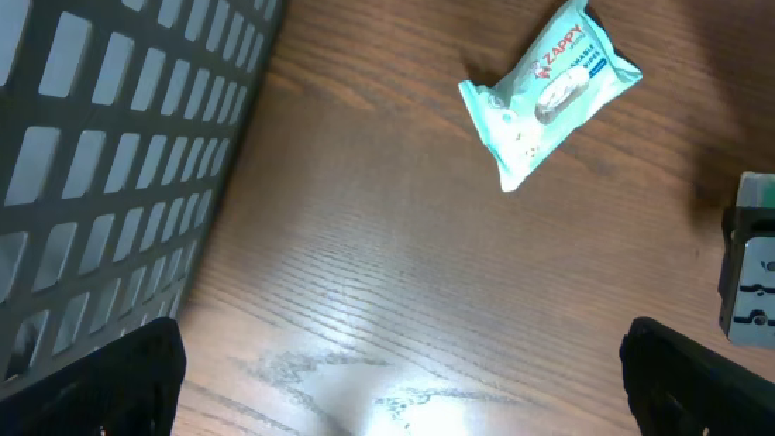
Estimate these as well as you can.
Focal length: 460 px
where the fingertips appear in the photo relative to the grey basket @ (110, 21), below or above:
below
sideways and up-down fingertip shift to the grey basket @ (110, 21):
0.101 m left, 0.053 m up
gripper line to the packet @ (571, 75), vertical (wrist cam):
0.004 m up
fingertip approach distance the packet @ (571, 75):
0.228 m
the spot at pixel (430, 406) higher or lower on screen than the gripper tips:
lower
